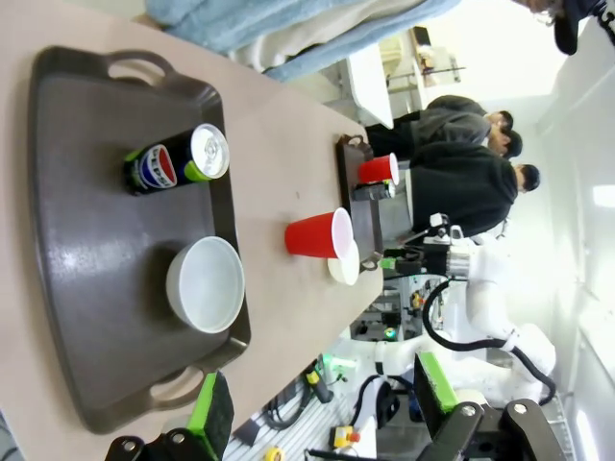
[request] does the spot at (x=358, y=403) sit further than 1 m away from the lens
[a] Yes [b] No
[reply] [a]
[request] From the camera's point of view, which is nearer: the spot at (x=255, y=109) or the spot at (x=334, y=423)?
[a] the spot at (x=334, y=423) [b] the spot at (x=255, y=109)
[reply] [b]
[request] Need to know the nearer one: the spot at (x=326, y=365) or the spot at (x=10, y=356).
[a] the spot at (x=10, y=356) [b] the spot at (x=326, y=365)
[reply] [a]
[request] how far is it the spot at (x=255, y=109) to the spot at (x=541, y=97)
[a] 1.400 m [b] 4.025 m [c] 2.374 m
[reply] [b]
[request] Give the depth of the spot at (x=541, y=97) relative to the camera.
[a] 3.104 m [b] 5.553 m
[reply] [a]
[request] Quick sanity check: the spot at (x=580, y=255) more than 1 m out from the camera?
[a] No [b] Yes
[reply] [b]
